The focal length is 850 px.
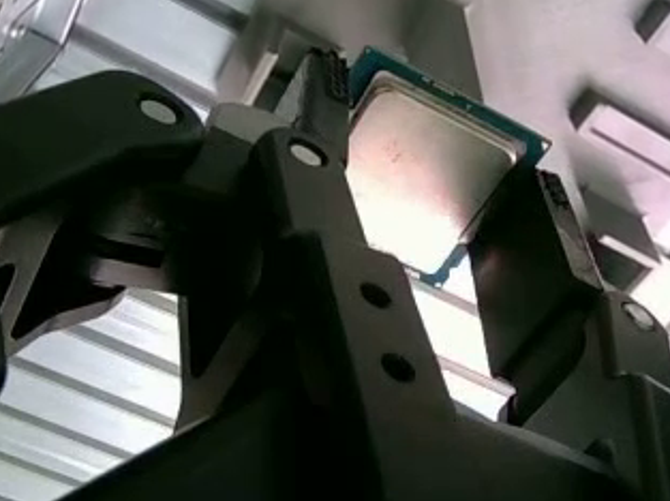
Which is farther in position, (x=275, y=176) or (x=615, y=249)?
(x=615, y=249)

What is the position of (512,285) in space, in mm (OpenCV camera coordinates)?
(30, 6, 144)

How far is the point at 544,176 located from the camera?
14.8 cm

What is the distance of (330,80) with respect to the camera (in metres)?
0.14

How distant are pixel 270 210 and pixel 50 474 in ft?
1.59

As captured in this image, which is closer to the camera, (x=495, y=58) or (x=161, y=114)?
(x=161, y=114)

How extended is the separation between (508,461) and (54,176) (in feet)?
0.18

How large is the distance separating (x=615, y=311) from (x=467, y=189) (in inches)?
1.74

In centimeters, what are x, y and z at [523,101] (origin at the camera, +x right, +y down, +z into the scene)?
(8.3, -6.6, 36.9)

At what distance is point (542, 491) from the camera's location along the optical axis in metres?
0.08

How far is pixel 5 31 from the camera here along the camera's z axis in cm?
31.8

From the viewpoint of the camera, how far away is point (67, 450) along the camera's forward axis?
51.8cm

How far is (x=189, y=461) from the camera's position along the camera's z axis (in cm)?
7.2

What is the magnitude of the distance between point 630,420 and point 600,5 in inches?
11.25

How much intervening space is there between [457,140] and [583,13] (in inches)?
8.89

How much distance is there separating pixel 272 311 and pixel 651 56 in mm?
309

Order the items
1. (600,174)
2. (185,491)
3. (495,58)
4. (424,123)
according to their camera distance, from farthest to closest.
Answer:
(600,174)
(495,58)
(424,123)
(185,491)

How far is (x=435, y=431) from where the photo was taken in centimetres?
7.6

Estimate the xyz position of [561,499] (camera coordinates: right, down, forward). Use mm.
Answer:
(22, 24, 83)

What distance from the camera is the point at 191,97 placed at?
15.06 inches

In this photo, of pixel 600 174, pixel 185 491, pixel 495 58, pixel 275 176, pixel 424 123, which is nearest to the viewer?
pixel 185 491

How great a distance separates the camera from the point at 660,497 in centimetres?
8.2

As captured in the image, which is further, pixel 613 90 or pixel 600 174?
pixel 600 174
